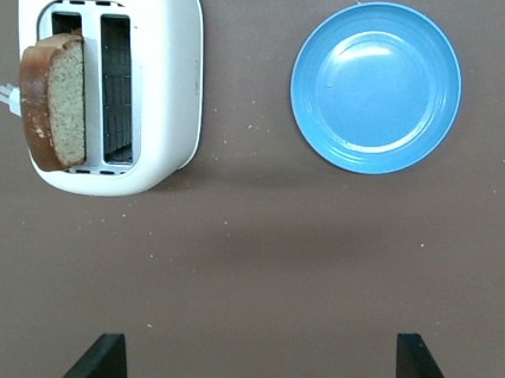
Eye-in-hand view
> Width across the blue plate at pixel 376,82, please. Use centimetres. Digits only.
19.7
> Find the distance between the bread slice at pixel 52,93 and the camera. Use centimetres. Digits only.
33.8
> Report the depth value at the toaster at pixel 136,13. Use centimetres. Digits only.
38.4
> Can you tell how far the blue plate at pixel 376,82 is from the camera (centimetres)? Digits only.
54.7
